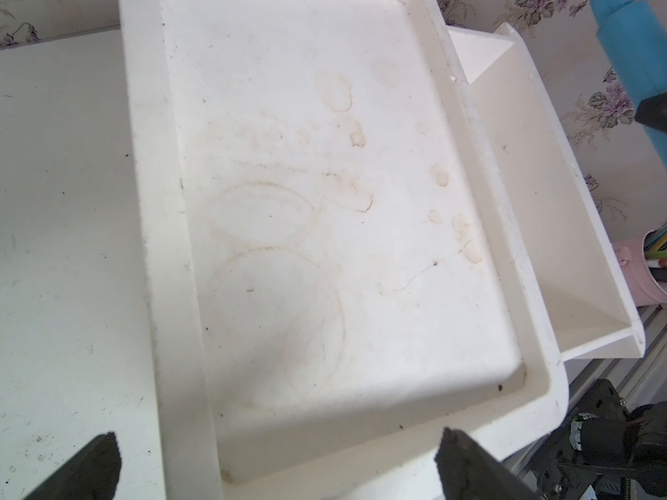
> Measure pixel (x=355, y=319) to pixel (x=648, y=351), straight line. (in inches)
Estimated: 27.9in.
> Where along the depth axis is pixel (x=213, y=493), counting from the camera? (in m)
Somewhere near 0.088m.
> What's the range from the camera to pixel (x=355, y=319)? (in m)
It's about 0.156m away.
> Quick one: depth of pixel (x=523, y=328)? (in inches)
7.6in.
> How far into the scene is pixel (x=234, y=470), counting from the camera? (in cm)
About 11.4cm.
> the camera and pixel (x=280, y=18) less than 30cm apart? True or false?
True.
